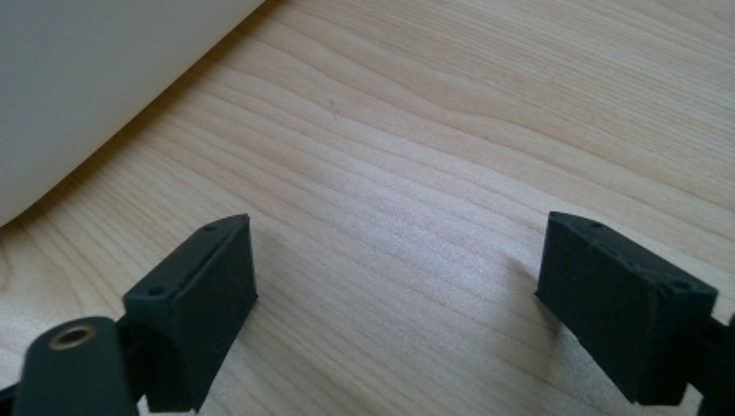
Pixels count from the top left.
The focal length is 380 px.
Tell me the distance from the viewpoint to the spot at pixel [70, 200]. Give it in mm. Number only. 121
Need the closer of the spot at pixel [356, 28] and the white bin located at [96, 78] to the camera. white bin located at [96, 78]
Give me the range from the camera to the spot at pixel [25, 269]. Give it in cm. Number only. 11.0
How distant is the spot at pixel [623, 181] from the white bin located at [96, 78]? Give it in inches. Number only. 6.8
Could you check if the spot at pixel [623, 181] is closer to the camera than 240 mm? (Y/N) Y.
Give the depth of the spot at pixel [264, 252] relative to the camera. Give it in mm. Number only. 113
